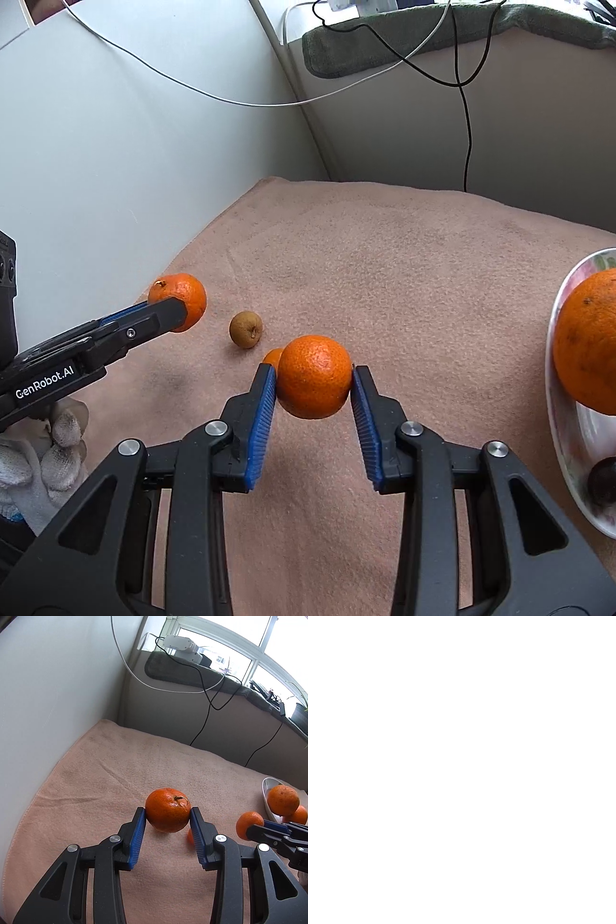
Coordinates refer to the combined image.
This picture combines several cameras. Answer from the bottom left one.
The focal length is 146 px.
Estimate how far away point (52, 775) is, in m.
0.162
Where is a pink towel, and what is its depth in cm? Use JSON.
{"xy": [104, 767], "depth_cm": 21.6}
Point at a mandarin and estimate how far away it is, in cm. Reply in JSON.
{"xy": [167, 810], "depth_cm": 10.7}
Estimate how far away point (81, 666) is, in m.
0.141
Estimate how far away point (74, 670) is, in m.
0.132
